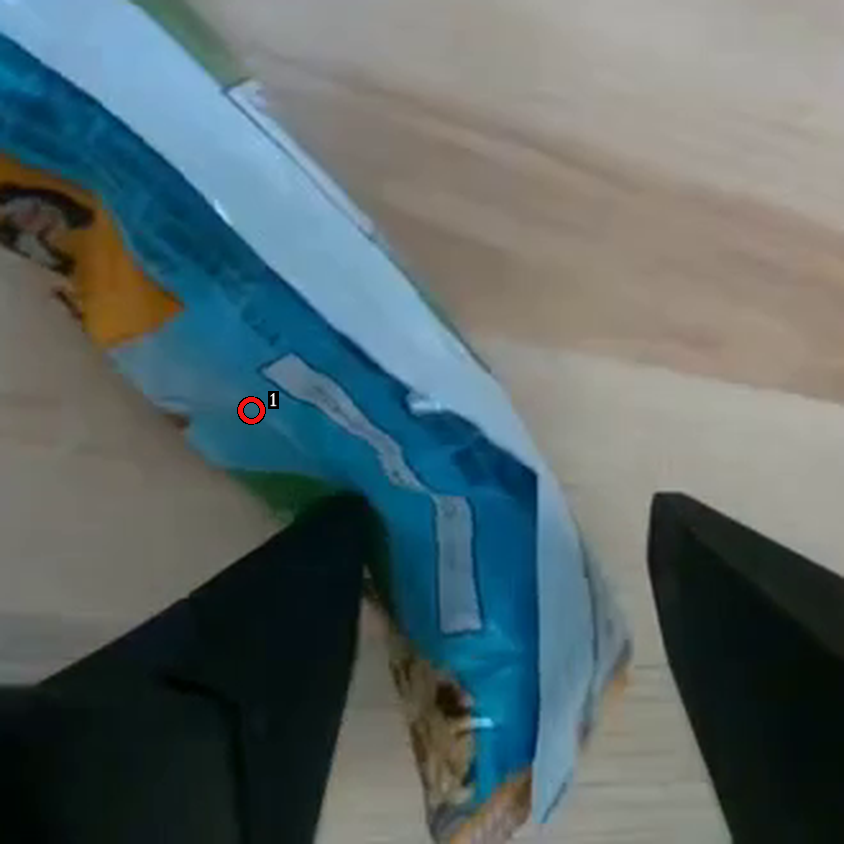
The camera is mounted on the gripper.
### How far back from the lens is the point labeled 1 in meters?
0.093 m.

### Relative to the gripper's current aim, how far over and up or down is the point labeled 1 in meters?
0.031 m to the left / 0.021 m up.

